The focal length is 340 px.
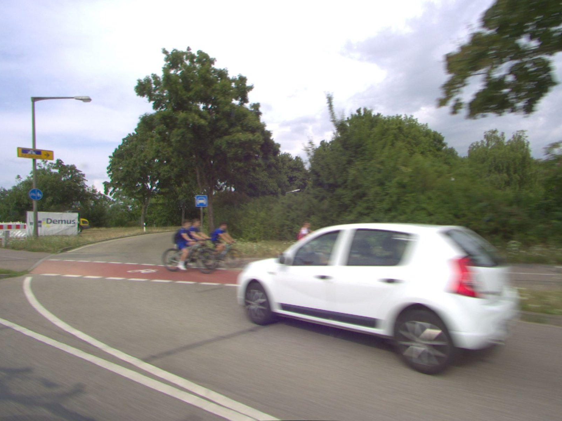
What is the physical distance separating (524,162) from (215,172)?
32.1 metres

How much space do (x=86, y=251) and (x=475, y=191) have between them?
18650mm

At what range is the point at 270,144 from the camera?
2248 centimetres

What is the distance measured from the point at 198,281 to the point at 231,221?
16300mm

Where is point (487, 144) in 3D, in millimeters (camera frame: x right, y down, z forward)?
(23739, -7350, 38668)

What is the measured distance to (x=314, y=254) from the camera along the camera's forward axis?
4.96 m

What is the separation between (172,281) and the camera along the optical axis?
918 centimetres

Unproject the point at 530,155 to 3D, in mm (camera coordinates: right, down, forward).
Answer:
(26095, -5533, 34866)

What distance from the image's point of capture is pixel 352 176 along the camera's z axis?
15135mm

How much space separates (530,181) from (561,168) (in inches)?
1093

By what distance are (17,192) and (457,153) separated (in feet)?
235

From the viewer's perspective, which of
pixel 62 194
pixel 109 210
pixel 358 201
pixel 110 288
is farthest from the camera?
pixel 109 210

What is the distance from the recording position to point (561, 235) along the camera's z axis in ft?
37.3

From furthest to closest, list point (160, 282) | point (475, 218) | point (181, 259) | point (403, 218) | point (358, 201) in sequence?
point (358, 201) > point (403, 218) > point (475, 218) > point (181, 259) > point (160, 282)

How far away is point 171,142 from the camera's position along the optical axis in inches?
897

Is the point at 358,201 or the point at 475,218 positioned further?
the point at 358,201

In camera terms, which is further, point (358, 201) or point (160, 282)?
point (358, 201)

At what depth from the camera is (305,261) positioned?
5058mm

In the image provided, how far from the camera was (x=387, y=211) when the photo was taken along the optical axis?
14.2 m

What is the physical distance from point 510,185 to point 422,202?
3011 centimetres

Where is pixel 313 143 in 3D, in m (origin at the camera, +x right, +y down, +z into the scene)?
(1.66, -3.24, 17.39)

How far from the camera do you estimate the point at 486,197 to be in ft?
43.9

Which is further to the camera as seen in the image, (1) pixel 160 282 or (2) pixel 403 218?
(2) pixel 403 218
